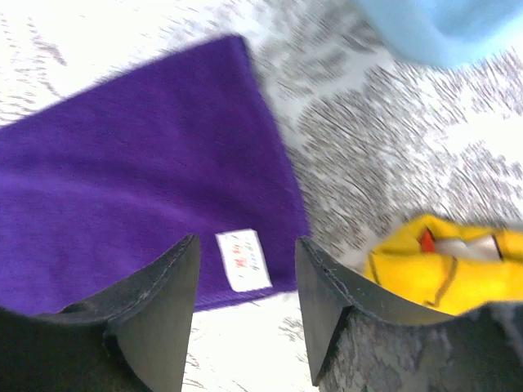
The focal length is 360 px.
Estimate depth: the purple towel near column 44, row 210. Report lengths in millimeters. approximately 226 millimeters
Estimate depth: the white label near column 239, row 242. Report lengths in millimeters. approximately 206 millimeters
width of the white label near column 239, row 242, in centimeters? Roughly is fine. approximately 2 centimeters
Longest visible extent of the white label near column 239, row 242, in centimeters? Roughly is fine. approximately 4 centimeters
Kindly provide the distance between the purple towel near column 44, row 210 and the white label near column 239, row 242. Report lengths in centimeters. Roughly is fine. approximately 13 centimeters
